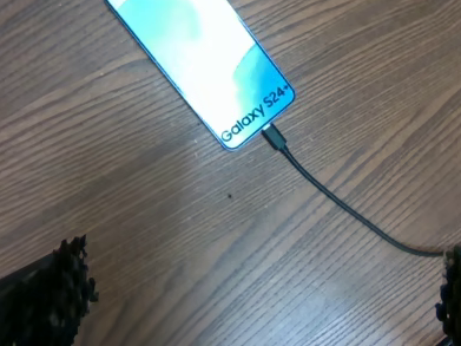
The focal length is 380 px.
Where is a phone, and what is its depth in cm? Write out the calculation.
Pixel: (168, 2)
Endpoints: (165, 73), (238, 16)
Span in the image = √((238 − 165)² + (73 − 16)²) = 93 px
Real span ≈ 7.5 cm
Depth = focal length × real span ÷ span in the image = 380 × 7.5 ÷ 93 = 30.6 cm
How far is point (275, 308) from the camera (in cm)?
33.0
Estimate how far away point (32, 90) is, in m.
0.283
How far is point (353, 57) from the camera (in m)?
0.345
